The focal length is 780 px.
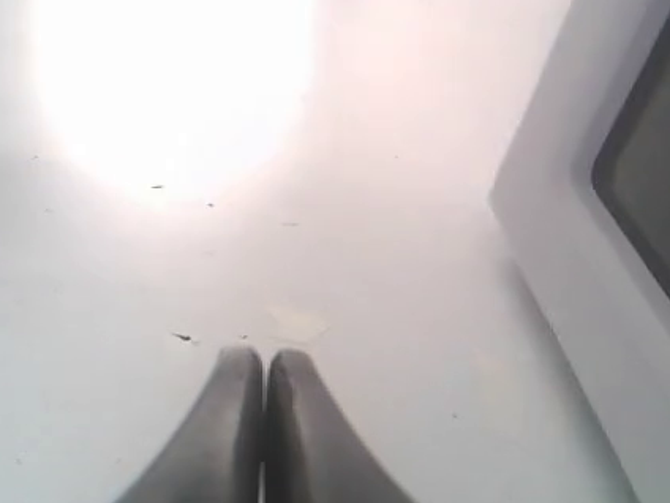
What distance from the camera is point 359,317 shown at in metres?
0.38

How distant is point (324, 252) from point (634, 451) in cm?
16.7

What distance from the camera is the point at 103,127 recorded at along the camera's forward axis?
0.45m

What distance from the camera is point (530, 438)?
1.134ft

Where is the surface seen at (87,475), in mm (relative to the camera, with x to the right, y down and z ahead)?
(-88, 79, 276)

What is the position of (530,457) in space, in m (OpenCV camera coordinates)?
(0.079, 0.084, 0.337)

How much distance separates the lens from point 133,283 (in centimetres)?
35.5

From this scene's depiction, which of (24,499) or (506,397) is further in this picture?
(506,397)

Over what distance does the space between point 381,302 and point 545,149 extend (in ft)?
0.36

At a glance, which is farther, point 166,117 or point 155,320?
point 166,117

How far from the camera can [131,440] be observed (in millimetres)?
292

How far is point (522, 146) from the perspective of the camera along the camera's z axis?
0.41 metres

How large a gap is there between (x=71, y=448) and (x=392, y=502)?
0.756 ft

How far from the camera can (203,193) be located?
423 millimetres

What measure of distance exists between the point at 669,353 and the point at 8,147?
13.12 inches

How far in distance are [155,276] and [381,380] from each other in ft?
0.38

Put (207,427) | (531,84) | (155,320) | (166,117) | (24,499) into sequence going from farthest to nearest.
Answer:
(531,84) > (166,117) > (155,320) > (24,499) > (207,427)

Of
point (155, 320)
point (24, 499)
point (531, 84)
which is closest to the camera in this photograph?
point (24, 499)

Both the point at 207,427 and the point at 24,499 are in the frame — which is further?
the point at 24,499

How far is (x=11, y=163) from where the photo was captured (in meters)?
0.40

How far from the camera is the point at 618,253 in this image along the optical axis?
0.35 m

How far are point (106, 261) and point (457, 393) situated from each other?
171 mm

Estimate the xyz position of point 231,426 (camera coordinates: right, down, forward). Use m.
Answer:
(-0.012, 0.020, 0.092)
